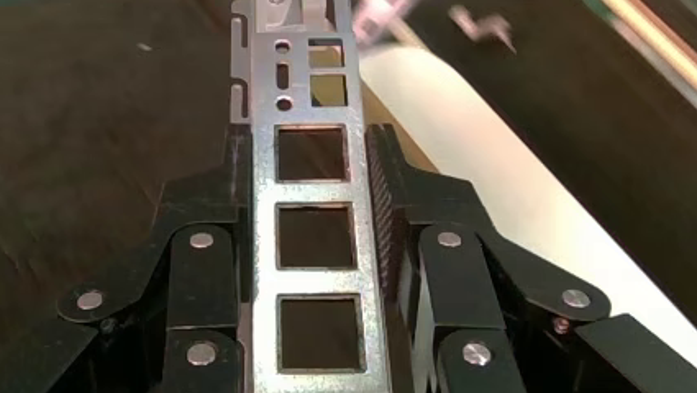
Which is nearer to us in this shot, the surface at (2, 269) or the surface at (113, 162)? surface at (2, 269)
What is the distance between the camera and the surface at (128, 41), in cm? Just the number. 37.9
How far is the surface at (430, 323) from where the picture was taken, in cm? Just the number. 10.6
